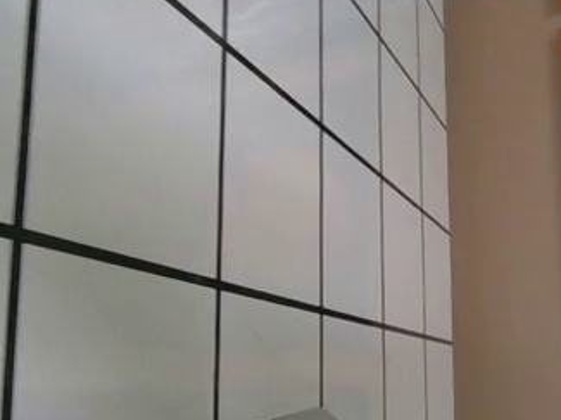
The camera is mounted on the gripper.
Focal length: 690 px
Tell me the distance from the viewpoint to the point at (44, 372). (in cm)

about 18.0cm

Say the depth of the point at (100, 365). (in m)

about 0.201m

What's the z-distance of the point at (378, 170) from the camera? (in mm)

about 459mm

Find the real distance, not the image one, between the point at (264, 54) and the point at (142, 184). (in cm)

about 11.9cm

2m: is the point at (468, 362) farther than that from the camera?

no

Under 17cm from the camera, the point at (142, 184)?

no

